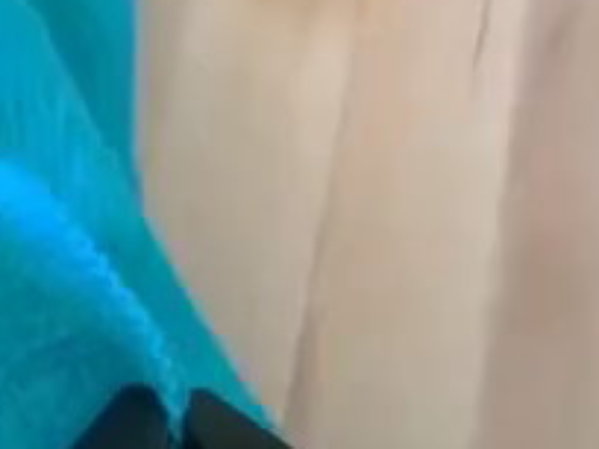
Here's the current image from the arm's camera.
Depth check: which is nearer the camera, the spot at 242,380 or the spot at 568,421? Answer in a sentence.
Measured from the camera, the closer of the spot at 242,380 and the spot at 568,421 is the spot at 242,380.
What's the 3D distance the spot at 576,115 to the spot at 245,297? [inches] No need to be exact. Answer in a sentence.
The estimated distance from the spot at 245,297 to the spot at 576,115 is 4 in.
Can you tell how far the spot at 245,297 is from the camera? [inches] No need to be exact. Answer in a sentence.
The range from the camera to the spot at 245,297 is 8 in.
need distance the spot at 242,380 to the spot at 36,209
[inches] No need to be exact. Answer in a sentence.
The spot at 36,209 lies at a distance from the spot at 242,380 of about 4 in.
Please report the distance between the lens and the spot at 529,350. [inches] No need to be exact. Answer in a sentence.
The distance between the lens and the spot at 529,350 is 9 in.
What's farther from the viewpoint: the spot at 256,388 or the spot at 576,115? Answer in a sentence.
Between the spot at 256,388 and the spot at 576,115, the one lying at greater depth is the spot at 576,115.
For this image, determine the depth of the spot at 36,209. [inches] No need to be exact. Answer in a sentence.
The camera is separated from the spot at 36,209 by 4 in.
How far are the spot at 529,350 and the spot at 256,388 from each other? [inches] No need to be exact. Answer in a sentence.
Measured in 3D, the distance from the spot at 529,350 to the spot at 256,388 is 3 in.
